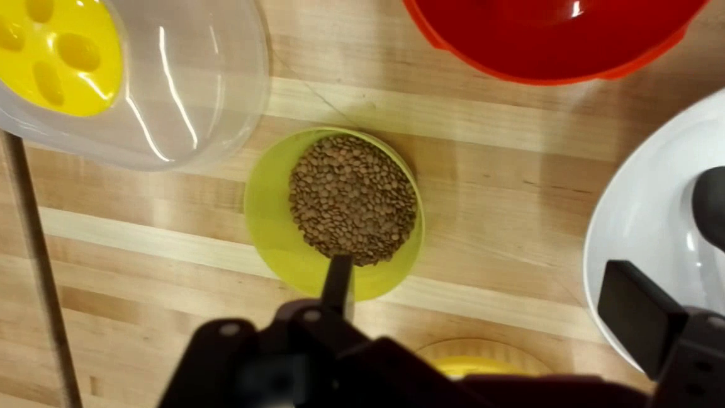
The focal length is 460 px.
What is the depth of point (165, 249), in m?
0.389
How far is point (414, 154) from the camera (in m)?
0.311
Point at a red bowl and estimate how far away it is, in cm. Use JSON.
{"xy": [534, 41], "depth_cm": 25.1}
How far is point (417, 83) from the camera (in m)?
0.293
